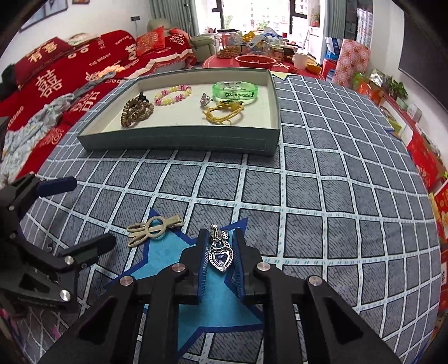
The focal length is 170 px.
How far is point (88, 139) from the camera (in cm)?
19.1
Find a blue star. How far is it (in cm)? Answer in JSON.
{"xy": [220, 312], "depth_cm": 9.8}
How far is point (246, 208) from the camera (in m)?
0.14
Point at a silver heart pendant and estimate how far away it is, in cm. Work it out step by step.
Location: (220, 257)
Opposite edges: (213, 266), (228, 246)
Apparent span = √((228 − 213)² + (266 − 246)²) = 25 px
True span ≈ 1.8 cm
Distance = focal length × true span ÷ apparent span = 170 × 1.8 ÷ 25 = 12.2 cm
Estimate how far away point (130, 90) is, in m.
0.29
